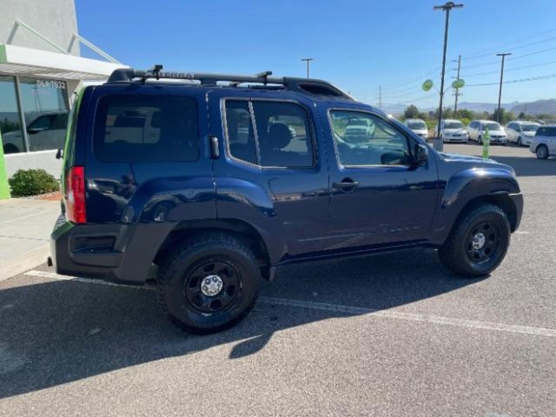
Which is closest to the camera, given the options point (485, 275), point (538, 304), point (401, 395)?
point (401, 395)

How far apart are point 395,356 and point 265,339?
1004 millimetres

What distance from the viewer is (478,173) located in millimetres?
4273

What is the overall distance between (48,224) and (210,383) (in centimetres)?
487

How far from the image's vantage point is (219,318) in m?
3.40

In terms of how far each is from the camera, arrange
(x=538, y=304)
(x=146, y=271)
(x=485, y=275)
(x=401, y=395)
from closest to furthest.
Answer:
(x=401, y=395) < (x=146, y=271) < (x=538, y=304) < (x=485, y=275)

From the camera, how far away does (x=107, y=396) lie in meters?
2.62

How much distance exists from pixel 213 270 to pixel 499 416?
2163 millimetres

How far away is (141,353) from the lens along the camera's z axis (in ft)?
10.3

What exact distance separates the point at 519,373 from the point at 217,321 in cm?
223

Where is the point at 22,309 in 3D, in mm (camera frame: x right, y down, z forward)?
(-2349, 932, 3812)

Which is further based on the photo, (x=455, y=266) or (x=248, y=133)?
(x=455, y=266)

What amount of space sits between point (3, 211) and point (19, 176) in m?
1.65

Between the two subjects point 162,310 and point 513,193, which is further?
point 513,193

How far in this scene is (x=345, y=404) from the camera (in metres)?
2.54

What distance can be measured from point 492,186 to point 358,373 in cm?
268

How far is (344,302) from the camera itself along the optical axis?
156 inches

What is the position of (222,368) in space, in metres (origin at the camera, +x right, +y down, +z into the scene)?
(-0.39, 1.13, 2.92)

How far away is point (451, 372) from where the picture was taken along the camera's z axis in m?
2.85

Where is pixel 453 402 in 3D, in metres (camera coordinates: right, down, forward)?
(1.08, 1.19, 2.54)

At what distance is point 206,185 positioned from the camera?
315 cm

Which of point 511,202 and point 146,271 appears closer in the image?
point 146,271

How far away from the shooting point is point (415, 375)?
9.24 feet
